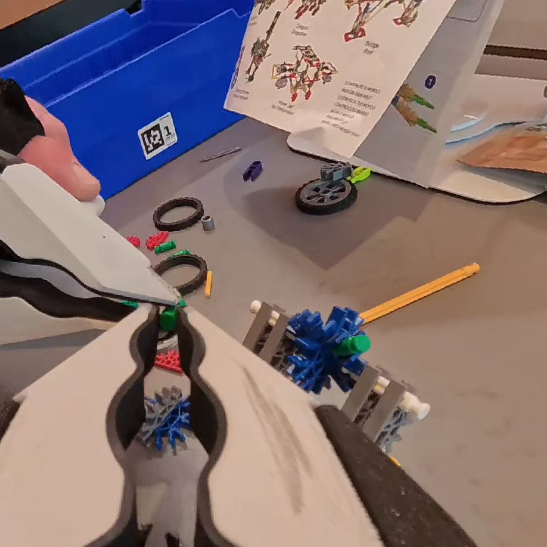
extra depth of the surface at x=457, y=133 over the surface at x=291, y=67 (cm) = 10.6
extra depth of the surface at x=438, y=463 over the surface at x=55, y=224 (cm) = 8.8
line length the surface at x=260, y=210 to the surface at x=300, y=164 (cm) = 7.3
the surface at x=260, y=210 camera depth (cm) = 41.9
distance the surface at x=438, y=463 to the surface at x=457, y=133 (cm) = 29.4
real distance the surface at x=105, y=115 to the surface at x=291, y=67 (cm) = 19.3
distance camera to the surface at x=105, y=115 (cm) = 44.1
